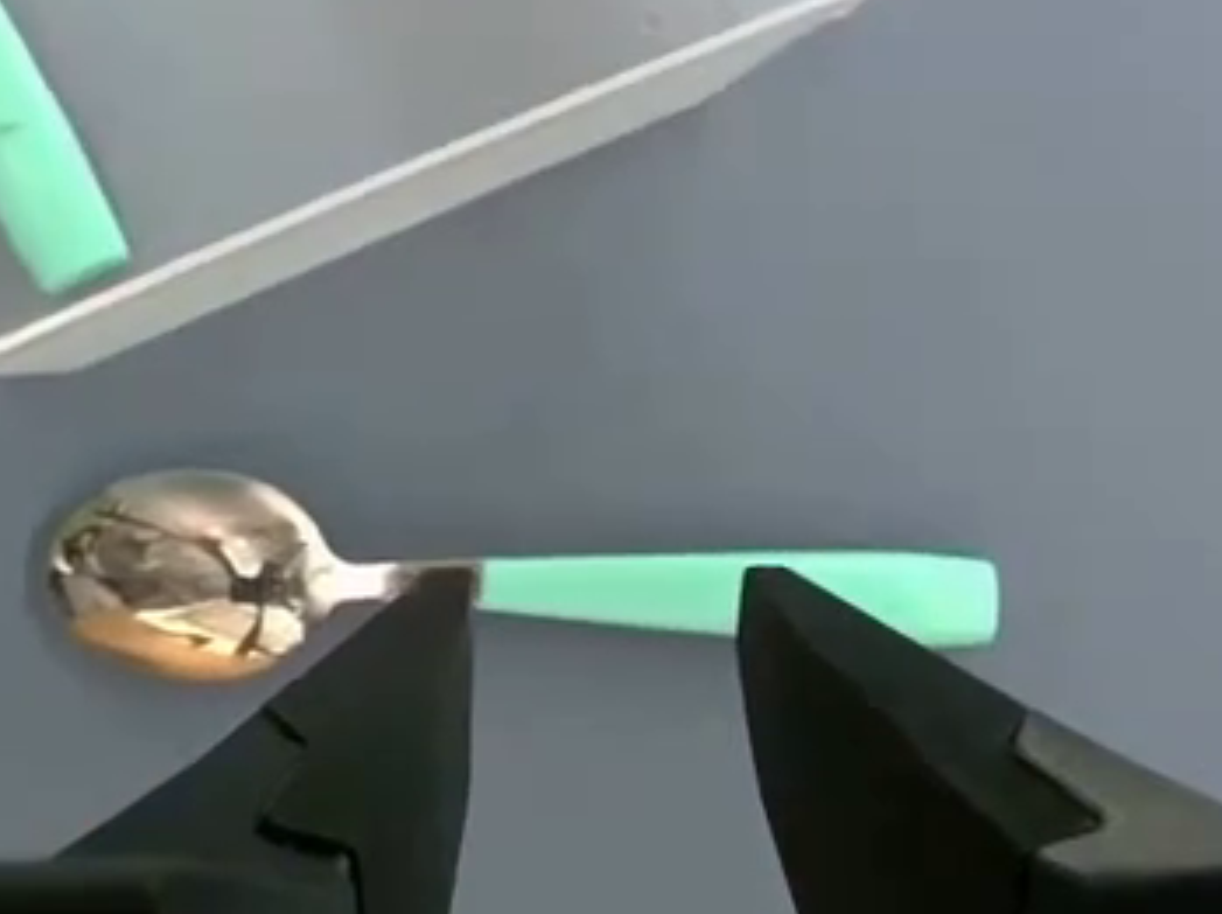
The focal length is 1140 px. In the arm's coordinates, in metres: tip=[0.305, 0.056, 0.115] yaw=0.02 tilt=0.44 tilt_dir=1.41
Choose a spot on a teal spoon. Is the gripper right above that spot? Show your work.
Teal spoon: at (502, 576)
Spot straight below the gripper: (527, 579)
Gap right in the image ≈ -0.005 m
Gap up in the image ≈ 0.001 m
Image right, in the arm's axes = (cos(yaw), sin(yaw)) = (cos(0.02), sin(0.02)) = (1.000, 0.020)
Image up, in the arm's axes = (-sin(yaw), cos(yaw)) = (-0.020, 1.000)
Move = gap right * image right + gap up * image up = -0.005 * (1.000, 0.020) + 0.001 * (-0.020, 1.000) = (-0.005, 0.001) m
Target = tip + move = (0.305, 0.056) + (-0.005, 0.001) = (0.300, 0.057) m
Length of the move = sqrt((-0.005)^2 + 0.001^2) = 0.005 m
Lined up (within 0.02 m)? 0.005 < 0.02, so yes
